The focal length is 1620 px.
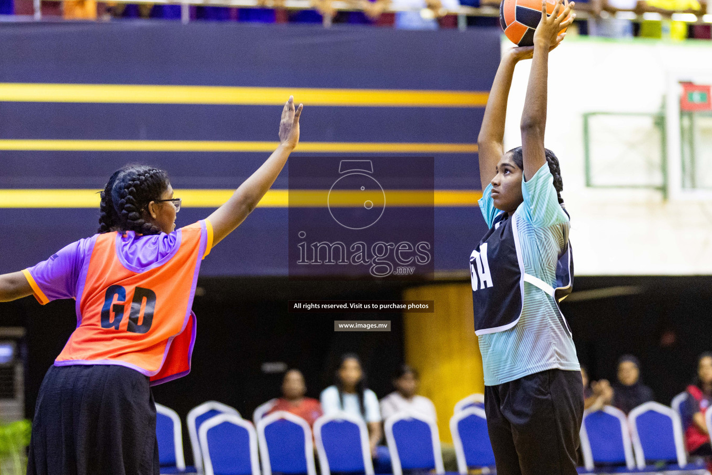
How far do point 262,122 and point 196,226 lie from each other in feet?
26.2

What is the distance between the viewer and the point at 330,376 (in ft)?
66.0

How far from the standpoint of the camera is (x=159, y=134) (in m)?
13.1

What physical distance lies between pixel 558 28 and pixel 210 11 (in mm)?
8603

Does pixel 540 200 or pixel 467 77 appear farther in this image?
pixel 467 77

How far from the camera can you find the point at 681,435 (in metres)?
14.4

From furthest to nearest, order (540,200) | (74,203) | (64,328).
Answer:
1. (64,328)
2. (74,203)
3. (540,200)

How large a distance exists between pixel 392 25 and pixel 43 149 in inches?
134

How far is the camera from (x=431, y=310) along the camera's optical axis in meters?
15.7

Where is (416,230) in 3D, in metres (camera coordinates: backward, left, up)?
(-13.44, -0.50, 0.06)

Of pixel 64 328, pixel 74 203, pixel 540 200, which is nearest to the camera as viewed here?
pixel 540 200

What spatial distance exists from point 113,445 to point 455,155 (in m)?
9.09

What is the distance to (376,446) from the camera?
45.2ft

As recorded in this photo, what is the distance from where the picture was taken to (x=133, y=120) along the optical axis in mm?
13041

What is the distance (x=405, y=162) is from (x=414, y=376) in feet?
7.63

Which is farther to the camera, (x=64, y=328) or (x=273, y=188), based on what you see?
(x=64, y=328)

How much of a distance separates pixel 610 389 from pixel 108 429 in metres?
11.0

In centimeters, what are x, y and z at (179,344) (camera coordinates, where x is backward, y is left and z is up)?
(-530, 58, -35)

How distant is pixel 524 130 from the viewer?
5.17 meters

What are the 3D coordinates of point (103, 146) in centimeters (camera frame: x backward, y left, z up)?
(-1292, 201, 72)

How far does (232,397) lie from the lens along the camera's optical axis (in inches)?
840

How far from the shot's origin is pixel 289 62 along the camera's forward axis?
44.2 feet
